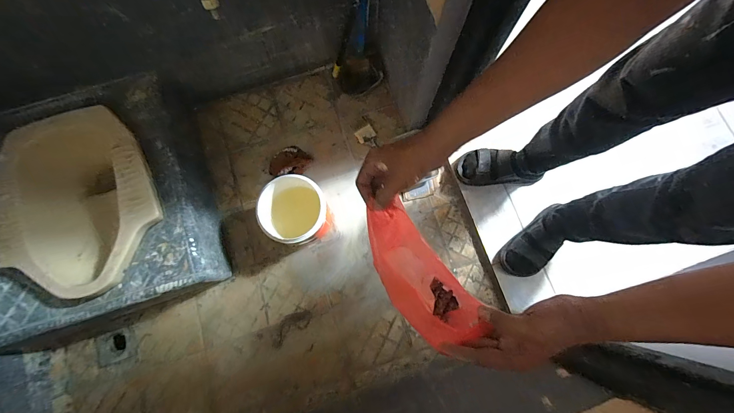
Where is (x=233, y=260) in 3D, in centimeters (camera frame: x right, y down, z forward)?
(-42.3, 17.1, 99.1)

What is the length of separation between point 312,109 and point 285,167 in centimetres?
23.7

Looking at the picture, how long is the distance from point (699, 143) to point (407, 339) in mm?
1179

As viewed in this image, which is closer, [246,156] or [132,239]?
[132,239]

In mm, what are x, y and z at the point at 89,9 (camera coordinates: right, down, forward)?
(-621, -443, 704)

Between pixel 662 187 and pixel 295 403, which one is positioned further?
pixel 295 403

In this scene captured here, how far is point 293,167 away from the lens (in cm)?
101.8

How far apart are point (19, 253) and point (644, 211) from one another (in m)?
1.385

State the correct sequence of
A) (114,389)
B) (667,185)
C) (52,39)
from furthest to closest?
(114,389) > (52,39) > (667,185)

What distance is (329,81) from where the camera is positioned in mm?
1089

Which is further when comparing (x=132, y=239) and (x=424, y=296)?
(x=132, y=239)

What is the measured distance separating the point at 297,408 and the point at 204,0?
3.337 ft

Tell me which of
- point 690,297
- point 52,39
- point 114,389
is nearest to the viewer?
point 690,297

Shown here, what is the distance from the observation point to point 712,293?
30.9cm

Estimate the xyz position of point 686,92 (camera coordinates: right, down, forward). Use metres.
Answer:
(0.498, -0.178, 0.490)

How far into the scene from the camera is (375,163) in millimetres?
432

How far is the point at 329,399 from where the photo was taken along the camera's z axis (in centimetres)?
88.1

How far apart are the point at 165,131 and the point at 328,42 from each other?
56.3 centimetres

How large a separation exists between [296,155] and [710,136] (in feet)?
4.516

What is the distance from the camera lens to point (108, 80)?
33.77 inches

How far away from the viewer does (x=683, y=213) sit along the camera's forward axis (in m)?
0.539

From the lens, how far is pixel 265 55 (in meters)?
0.978

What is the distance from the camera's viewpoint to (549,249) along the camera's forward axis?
2.993ft
